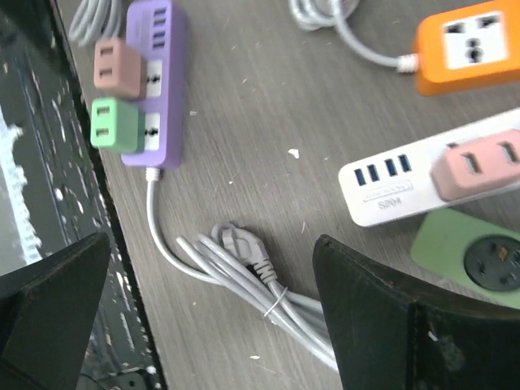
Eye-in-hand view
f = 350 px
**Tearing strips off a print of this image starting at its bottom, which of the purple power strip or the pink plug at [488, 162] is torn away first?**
the pink plug

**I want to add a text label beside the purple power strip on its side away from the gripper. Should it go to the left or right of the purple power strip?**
left

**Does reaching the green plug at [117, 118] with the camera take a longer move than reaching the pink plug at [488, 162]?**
yes

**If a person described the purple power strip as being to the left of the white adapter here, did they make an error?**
no

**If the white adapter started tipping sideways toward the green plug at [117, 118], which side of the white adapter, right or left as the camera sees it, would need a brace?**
left

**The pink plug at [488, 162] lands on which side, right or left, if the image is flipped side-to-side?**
left

